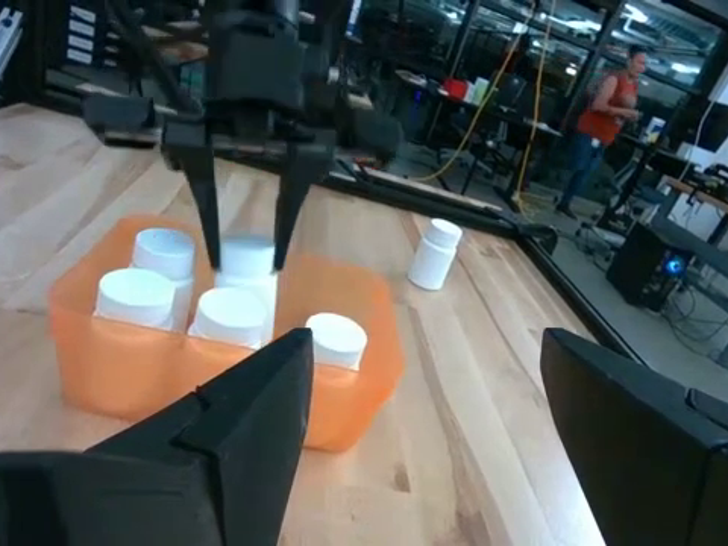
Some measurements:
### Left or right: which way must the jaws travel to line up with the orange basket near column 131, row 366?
left

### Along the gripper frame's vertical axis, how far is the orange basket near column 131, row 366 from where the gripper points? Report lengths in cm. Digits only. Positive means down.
7

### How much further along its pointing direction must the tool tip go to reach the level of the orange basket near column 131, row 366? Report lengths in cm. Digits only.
12

